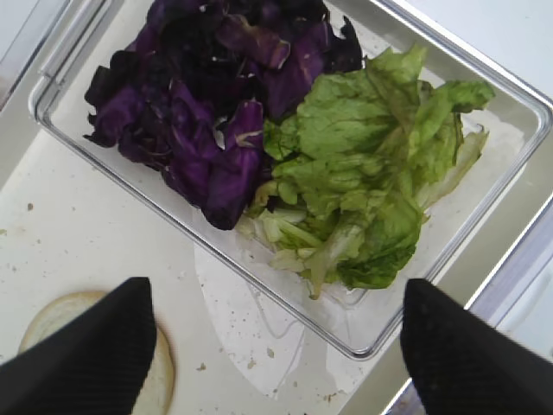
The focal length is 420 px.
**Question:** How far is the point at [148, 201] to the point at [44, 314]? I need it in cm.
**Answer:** 8.3

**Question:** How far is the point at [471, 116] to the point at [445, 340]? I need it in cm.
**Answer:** 15.8

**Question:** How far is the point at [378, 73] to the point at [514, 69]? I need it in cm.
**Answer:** 8.5

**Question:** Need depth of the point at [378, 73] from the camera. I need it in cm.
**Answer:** 19.2

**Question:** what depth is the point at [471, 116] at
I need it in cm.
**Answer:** 21.8

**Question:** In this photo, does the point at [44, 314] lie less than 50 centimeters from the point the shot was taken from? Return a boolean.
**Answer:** True

